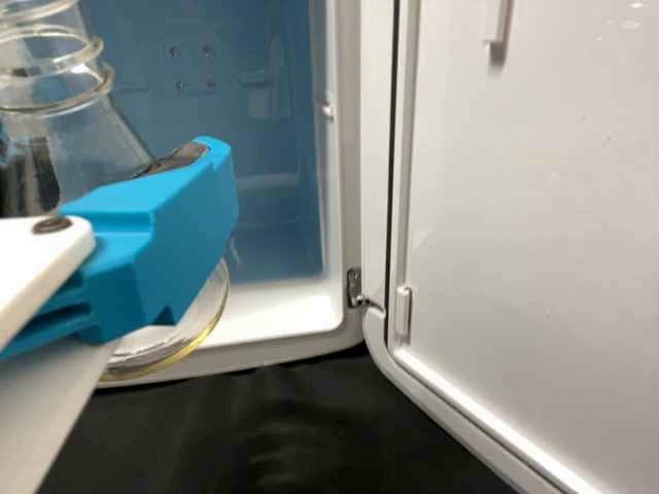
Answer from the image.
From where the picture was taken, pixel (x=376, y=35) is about 242 millimeters away.
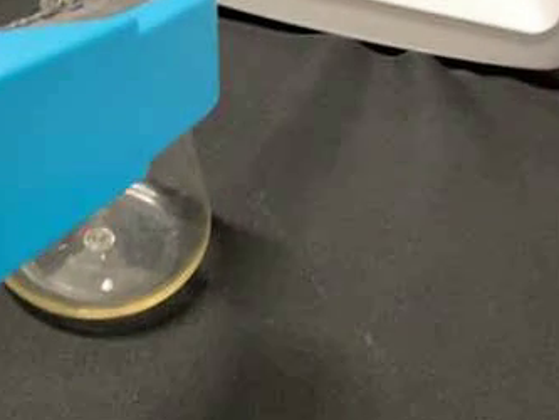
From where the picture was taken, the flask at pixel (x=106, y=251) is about 262 millimeters away.
